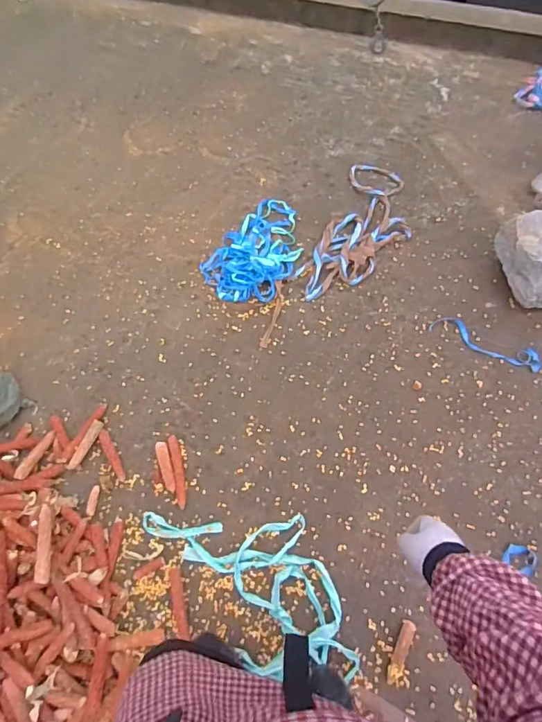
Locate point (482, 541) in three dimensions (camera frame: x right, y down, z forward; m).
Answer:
(0.571, 0.488, 1.260)

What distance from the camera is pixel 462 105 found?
85.43 inches

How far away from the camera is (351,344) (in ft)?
5.201

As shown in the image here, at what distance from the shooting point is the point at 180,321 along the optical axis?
1.695 metres

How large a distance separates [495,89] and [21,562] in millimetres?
2711

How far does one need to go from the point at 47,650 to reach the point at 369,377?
116.9cm

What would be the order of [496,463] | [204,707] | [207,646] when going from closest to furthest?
[204,707]
[207,646]
[496,463]

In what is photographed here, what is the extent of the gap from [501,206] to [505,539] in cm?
125.2

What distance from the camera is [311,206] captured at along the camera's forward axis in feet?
6.255

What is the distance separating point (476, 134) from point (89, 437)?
2.016m

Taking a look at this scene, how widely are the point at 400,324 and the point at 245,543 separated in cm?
88.2

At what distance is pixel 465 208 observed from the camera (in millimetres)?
1852

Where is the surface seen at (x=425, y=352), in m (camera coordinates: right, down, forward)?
(0.517, -0.029, 1.562)

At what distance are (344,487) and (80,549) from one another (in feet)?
2.545

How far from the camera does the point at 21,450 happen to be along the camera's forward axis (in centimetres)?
148.7

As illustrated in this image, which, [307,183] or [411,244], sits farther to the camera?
[307,183]

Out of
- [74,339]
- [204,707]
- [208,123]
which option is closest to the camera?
[204,707]

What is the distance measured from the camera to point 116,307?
1748 millimetres

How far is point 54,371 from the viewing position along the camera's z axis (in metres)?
1.640

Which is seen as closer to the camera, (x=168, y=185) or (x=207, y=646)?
(x=207, y=646)

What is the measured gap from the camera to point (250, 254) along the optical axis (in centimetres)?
172.8

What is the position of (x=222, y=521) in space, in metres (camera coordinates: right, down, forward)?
(-0.139, 0.465, 1.348)

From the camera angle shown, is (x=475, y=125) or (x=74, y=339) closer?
(x=74, y=339)
